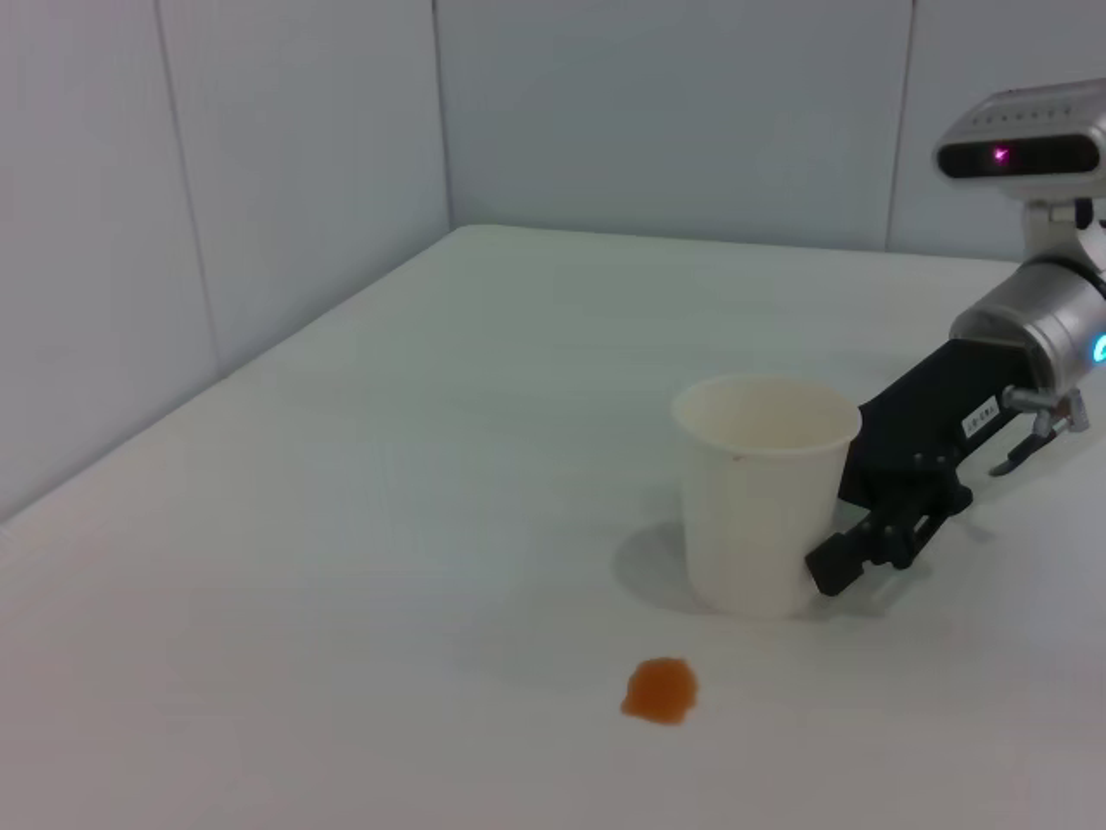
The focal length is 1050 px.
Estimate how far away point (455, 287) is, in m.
0.809
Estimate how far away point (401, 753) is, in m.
0.359
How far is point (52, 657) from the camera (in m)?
0.405
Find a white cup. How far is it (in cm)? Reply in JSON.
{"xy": [761, 493], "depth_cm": 38.9}
